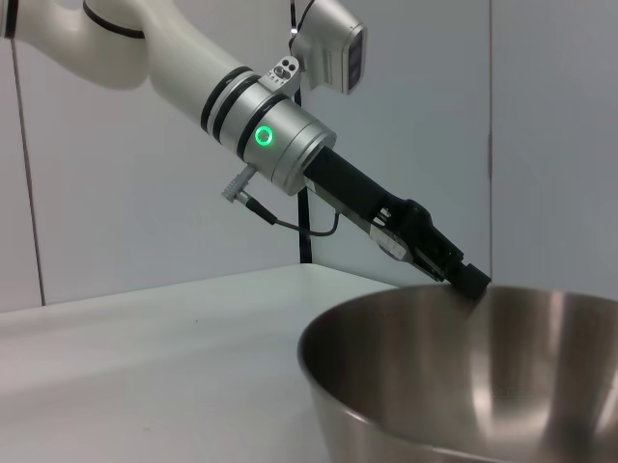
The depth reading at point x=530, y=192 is 606 mm.
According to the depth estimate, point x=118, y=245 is 833 mm from the camera.
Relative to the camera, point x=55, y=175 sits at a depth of 776 mm.
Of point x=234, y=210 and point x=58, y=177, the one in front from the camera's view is point x=58, y=177.
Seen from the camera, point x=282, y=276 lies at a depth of 928 mm.
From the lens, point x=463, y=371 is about 382 mm away.
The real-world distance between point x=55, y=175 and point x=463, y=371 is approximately 612 mm.
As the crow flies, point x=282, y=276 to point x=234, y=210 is 129 mm.
